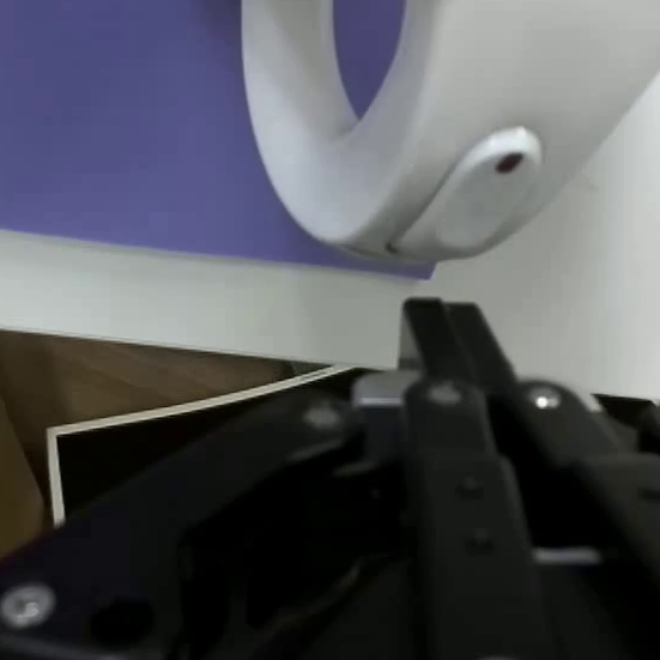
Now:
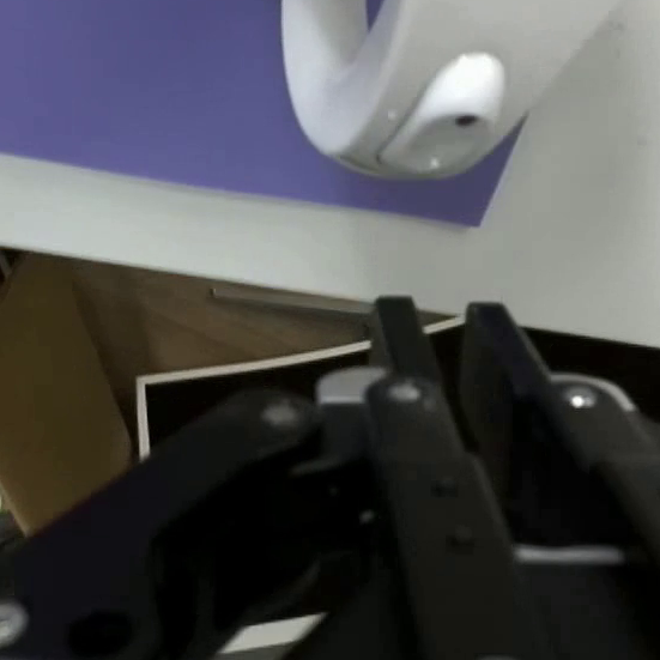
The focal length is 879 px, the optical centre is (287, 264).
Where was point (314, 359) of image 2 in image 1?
[236, 400]
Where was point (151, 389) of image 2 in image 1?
[63, 441]
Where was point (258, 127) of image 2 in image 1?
[195, 180]
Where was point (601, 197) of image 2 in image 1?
[553, 244]
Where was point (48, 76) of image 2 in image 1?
out of view
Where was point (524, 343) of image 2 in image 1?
on the gripper
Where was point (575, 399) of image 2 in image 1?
on the gripper
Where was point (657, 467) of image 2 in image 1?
on the gripper
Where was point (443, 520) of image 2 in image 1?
on the gripper
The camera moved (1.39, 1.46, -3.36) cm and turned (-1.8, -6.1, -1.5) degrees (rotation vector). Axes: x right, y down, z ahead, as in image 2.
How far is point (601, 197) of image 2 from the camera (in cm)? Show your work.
Same point in image 1: (553, 244)
Lens distortion: small
With the camera's turn undone = (553, 244) rotated by (1.8, 6.1, 1.5) degrees = (660, 224)
Shift in x = 660 - 601 = 59 px
Pixels from centre = 660 - 287 = 373 px
Depth = (focal length * move right - pixels from centre * move ahead) / shift = (879 * 1.39 - 373 * (-3.36)) / 59 = (1221.81 - (-1253.28)) / 59 = 2475.09 / 59 = 42.0 cm
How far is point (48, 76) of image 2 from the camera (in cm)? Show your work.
Same point in image 1: out of view, so can't triangulate
Depth by eye: about 33.4 cm
